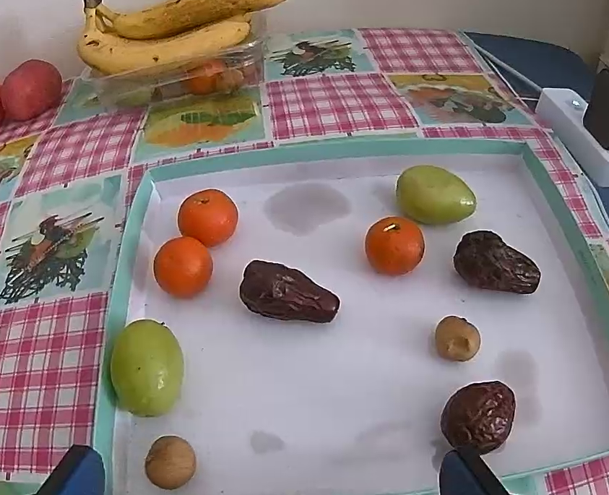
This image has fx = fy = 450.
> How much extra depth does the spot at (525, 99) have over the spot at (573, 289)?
0.151m
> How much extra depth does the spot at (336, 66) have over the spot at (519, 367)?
0.217m
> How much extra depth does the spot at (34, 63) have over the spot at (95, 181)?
0.080m
